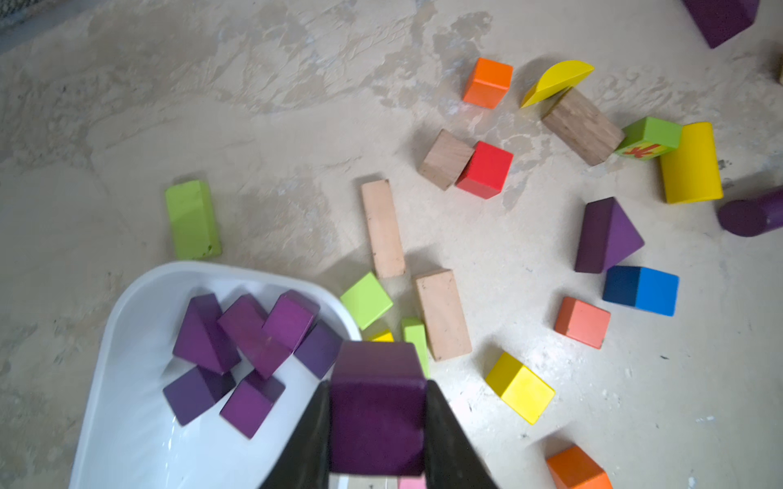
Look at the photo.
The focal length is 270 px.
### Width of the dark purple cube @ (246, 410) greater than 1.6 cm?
Yes

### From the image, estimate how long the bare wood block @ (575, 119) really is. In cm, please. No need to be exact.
6 cm

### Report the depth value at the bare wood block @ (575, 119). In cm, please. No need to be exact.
22 cm

